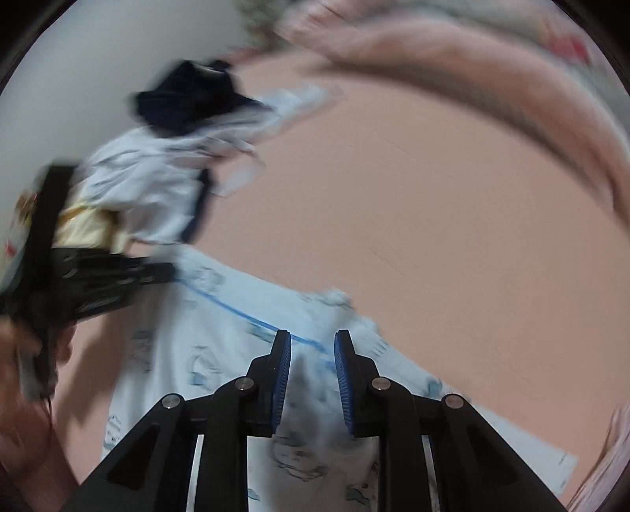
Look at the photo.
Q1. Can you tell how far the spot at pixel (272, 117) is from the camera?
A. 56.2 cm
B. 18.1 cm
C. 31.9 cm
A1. C

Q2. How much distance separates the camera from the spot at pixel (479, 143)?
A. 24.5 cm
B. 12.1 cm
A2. A

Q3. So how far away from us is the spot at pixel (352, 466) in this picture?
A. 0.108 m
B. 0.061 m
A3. A

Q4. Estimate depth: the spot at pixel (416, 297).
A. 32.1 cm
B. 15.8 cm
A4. B

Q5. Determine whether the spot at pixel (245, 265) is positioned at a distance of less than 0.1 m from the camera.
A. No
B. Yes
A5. A

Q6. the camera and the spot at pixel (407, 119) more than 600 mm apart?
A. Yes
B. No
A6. B

